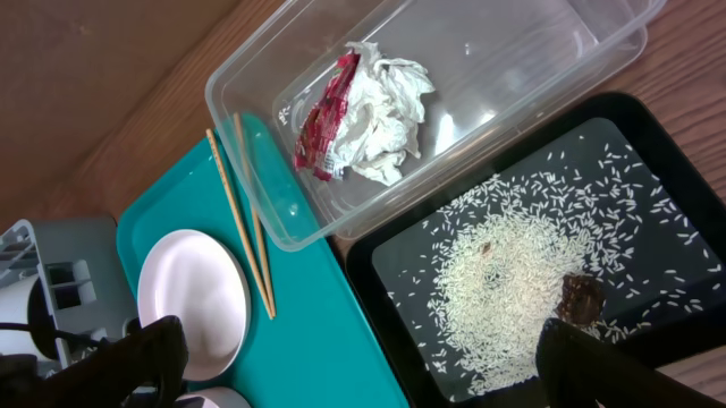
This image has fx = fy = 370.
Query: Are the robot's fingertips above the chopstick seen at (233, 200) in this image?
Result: No.
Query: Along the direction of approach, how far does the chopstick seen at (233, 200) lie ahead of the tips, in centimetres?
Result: 32.6
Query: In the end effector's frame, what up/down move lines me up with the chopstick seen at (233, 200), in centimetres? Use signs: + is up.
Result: -10.8
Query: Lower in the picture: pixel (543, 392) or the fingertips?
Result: Pixel (543, 392).
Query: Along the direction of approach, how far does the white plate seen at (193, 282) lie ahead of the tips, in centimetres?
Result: 31.6
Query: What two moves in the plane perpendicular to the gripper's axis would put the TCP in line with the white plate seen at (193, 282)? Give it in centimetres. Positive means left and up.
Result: [21.8, -22.2]
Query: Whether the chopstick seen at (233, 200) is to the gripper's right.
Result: No.
